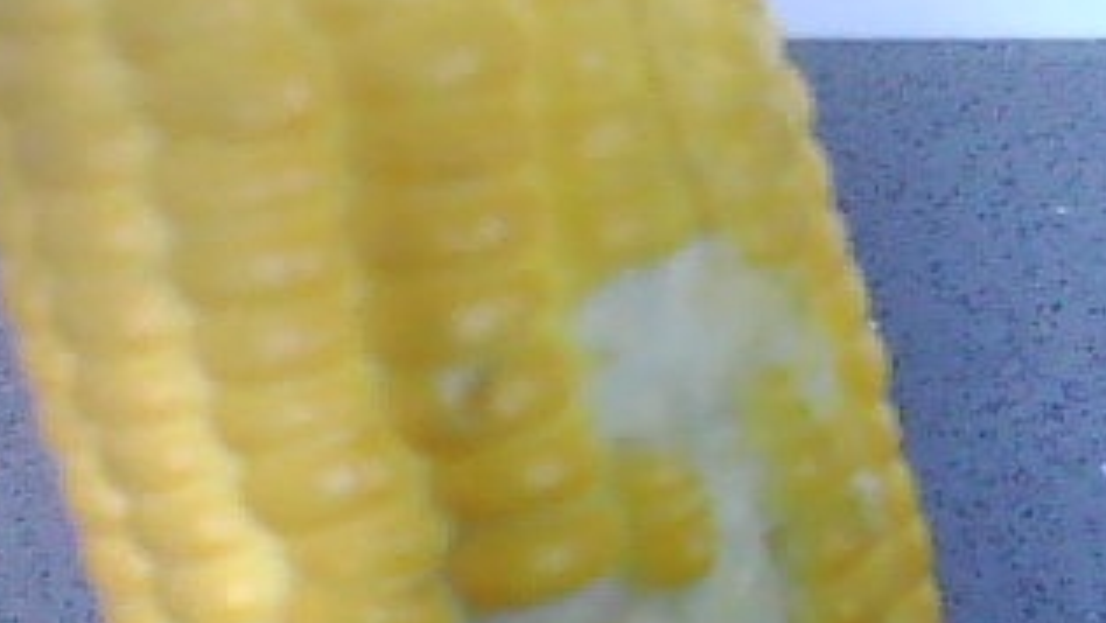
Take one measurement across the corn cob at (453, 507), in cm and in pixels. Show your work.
Real size ~ 4.3 cm
Opposite edges: (107, 610), (882, 380)
Apparent size = sqrt((882 - 107)**2 + (610 - 380)**2) = 808 px
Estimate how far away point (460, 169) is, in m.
0.080
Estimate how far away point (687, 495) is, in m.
0.087
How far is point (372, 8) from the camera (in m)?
0.077
